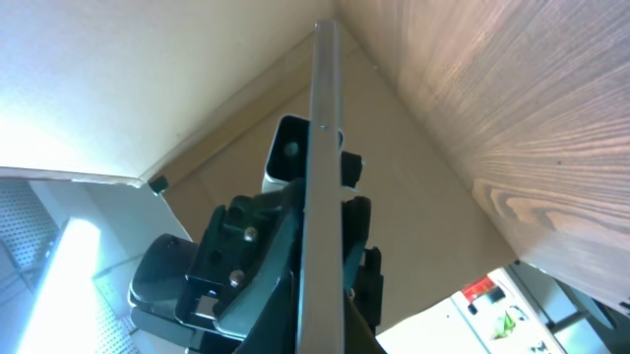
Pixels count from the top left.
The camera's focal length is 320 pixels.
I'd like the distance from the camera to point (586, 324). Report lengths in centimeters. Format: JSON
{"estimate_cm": 172.6}
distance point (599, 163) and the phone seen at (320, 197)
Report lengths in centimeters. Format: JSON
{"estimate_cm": 33.4}
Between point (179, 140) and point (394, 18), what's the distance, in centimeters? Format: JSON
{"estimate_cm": 67.8}
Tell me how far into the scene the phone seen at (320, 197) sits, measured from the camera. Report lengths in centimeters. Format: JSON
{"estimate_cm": 8.0}
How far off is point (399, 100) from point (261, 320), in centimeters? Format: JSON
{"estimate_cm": 81.6}
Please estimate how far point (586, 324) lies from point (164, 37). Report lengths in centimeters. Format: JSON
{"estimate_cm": 235.8}
